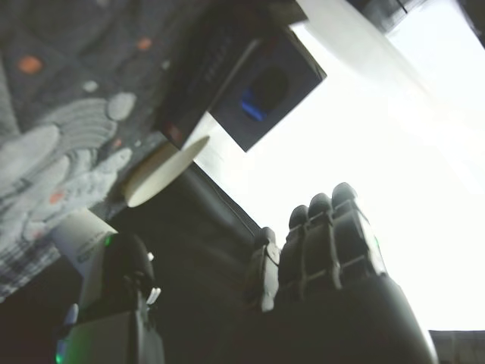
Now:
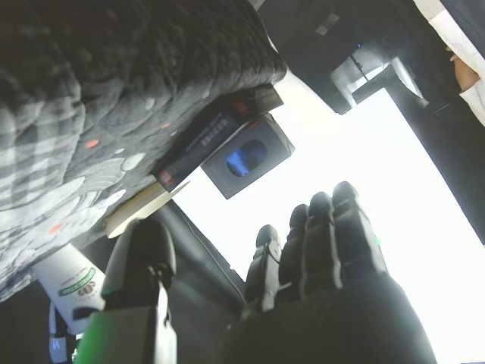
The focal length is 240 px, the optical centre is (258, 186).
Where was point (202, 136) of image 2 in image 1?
[205, 68]
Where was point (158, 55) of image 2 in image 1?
out of view
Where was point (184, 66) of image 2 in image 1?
out of view
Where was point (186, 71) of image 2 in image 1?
out of view
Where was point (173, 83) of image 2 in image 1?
out of view
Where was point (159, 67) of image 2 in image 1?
out of view
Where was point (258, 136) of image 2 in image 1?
[276, 62]
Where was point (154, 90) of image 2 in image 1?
out of view
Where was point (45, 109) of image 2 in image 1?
out of view
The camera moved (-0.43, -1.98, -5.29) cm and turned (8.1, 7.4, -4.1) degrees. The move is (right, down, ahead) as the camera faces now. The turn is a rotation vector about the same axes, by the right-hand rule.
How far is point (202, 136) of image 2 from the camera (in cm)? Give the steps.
Same point in image 1: (205, 68)
Lens distortion: small
Corrected for the turn = (205, 68) rotated by (-8.1, -7.4, 4.1) degrees = (183, 100)
Disparity in y = 100 - 136 = -36 px
Pixels from centre = 100 - 186 = -86 px
Depth = (focal length × move down - pixels from centre × move ahead) / disparity = (240 × (-1.98) - (-86) × (-5.29)) / (-36) = (-475.2 - 454.94) / (-36) = -930.14 / (-36) = 25.8 cm
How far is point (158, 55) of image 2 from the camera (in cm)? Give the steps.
Same point in image 1: out of view, so can't triangulate
Depth by eye ≈ 15.4 cm
